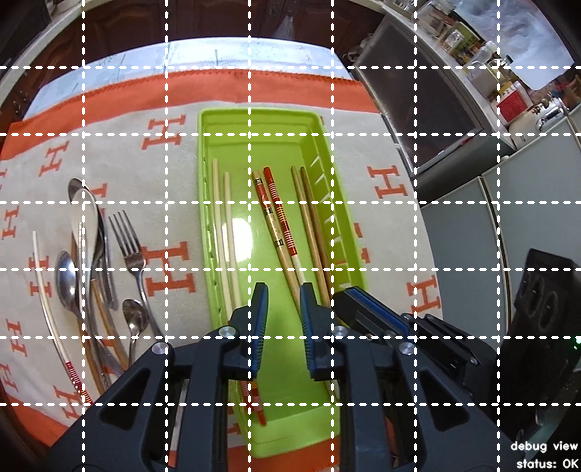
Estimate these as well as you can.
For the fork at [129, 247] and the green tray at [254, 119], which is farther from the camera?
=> green tray
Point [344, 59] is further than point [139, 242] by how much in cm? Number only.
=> 55.6
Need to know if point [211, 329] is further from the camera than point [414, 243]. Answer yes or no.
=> no
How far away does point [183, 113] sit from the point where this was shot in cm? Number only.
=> 21.2
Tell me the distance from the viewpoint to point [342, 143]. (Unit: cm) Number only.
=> 25.5
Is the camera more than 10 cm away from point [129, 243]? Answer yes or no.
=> yes
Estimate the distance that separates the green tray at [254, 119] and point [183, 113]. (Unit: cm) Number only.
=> 9.4
